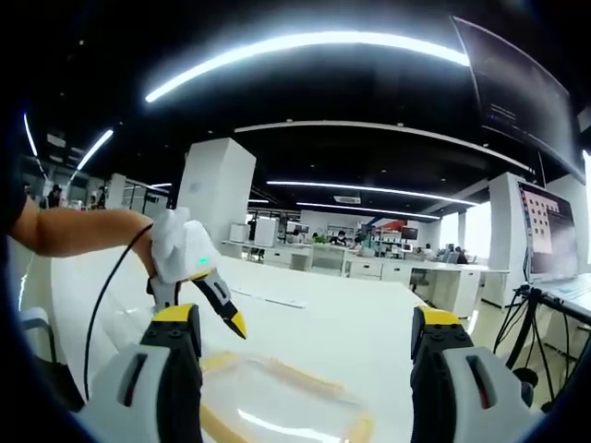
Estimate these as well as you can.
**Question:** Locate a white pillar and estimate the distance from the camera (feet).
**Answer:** (217, 188), 9.6 ft

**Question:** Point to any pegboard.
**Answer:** I don't see the pegboard anywhere in the frame.

